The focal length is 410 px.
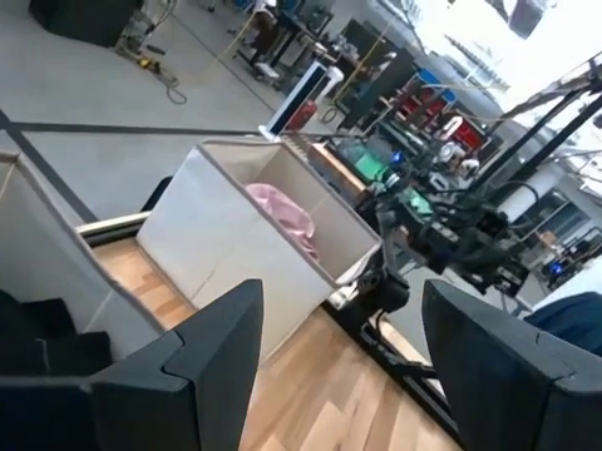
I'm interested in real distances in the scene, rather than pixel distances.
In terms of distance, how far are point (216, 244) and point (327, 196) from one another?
0.300 metres

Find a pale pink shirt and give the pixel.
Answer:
(284,213)

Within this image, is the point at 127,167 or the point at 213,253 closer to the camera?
the point at 213,253

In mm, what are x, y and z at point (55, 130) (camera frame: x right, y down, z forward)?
(-1317, -508, 2200)

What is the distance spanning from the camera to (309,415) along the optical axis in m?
0.618

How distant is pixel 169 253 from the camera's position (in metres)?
0.627

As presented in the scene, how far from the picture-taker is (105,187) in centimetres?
212.0

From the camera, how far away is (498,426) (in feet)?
0.231

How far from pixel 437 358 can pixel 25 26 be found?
3579mm

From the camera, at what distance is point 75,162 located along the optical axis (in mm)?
2117

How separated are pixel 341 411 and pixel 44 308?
0.500 meters

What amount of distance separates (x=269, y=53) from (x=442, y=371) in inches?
219.15

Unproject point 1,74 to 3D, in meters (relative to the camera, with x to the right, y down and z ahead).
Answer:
(-1.641, -0.829, 2.251)

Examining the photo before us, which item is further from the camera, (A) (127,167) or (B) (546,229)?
(B) (546,229)

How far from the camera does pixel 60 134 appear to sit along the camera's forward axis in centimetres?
219.7

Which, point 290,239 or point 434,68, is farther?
point 434,68

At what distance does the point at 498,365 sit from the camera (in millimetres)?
70

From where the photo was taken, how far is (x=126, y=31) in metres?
3.656
